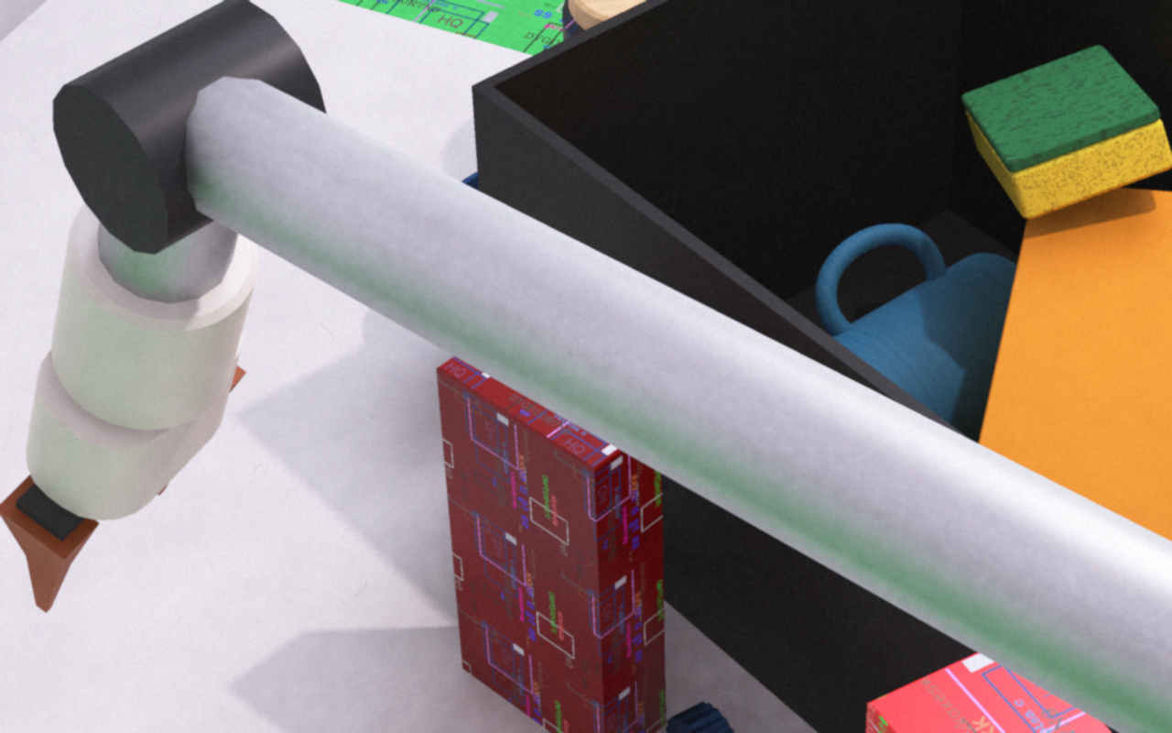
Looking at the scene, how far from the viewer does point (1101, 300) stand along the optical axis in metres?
1.23

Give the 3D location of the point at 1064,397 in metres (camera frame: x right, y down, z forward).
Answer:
(0.195, 0.012, 1.183)

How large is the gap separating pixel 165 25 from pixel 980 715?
842 millimetres

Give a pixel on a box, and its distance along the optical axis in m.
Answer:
(553, 561), 1.188 m

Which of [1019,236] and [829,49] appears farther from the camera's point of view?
[1019,236]

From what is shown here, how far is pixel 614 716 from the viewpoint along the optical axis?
4.037ft

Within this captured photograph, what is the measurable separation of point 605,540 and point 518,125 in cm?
19.1

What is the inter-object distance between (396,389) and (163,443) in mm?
393

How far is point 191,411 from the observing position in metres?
1.04

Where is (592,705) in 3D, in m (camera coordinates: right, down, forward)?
(0.003, 0.143, 1.226)

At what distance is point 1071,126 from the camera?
49.20 inches

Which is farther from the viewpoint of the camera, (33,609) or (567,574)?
(33,609)

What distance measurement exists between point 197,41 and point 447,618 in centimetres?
45.5

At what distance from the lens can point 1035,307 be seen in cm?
122.5

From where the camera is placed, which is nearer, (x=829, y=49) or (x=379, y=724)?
(x=379, y=724)

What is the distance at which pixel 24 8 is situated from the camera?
5.524 ft

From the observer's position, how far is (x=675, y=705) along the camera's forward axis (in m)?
1.28

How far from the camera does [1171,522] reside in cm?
112.5
